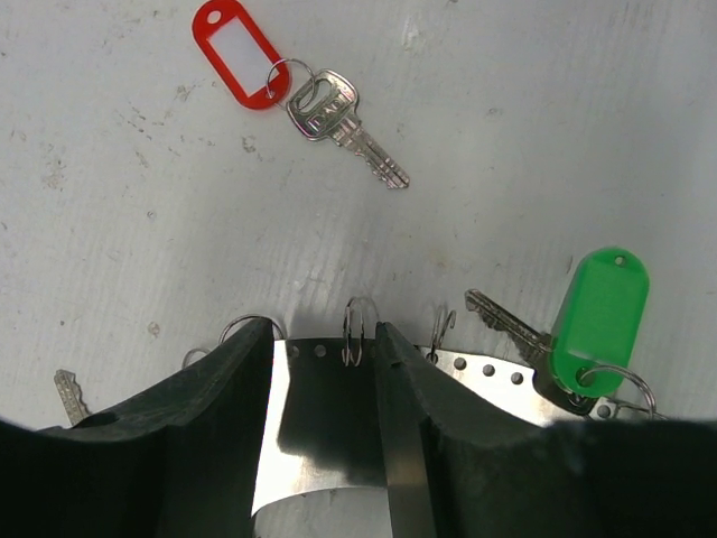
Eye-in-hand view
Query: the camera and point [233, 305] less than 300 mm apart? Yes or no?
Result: yes
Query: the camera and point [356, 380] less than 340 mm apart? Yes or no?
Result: yes
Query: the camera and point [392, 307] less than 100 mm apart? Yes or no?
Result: no
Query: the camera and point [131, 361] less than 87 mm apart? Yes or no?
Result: no
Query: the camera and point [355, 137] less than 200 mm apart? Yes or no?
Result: yes
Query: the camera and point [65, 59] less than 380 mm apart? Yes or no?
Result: yes
